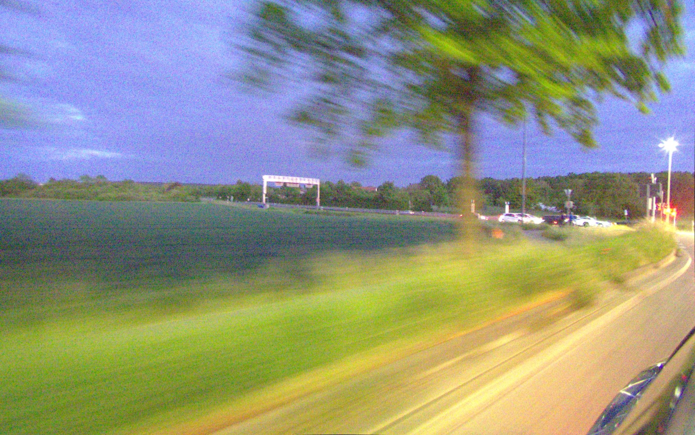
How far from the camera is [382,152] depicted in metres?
8.22

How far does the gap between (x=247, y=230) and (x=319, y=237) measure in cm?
965

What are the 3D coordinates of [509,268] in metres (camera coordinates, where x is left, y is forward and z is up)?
(-2.68, 5.77, -0.85)

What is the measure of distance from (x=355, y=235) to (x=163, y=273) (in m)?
16.4

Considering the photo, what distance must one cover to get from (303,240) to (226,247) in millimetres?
5448

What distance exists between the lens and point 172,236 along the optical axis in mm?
26375

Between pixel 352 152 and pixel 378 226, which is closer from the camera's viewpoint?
pixel 352 152

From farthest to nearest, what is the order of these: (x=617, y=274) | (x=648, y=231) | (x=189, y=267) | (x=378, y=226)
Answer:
(x=378, y=226), (x=189, y=267), (x=648, y=231), (x=617, y=274)

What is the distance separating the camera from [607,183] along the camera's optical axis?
7585 cm

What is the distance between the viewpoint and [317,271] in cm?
1315

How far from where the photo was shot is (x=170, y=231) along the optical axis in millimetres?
29383

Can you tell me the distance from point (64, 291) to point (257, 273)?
6017 mm

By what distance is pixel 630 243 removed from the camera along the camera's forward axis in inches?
359

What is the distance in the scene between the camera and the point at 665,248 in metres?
9.58

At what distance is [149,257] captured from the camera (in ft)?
54.0

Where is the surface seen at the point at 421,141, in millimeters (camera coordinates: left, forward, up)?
(-1773, 8110, 1550)

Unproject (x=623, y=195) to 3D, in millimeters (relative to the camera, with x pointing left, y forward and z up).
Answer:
(-60415, 77495, 3688)

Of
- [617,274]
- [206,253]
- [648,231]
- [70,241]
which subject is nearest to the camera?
[617,274]

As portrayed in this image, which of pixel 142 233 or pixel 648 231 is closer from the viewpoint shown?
pixel 648 231

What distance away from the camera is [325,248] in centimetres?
2046

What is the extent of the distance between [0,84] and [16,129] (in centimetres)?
245

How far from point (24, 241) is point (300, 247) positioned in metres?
17.4

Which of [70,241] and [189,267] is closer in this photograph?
[189,267]
